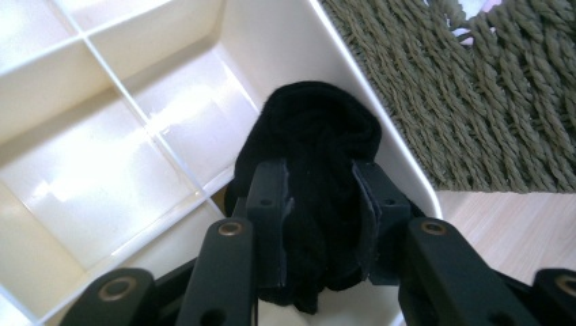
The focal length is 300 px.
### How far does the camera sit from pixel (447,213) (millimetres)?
207 millimetres

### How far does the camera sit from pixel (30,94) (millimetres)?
100 millimetres

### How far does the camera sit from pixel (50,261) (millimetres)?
122 millimetres

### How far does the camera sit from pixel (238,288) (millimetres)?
53 millimetres

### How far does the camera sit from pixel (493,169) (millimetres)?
151 millimetres

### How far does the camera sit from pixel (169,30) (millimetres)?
120 millimetres

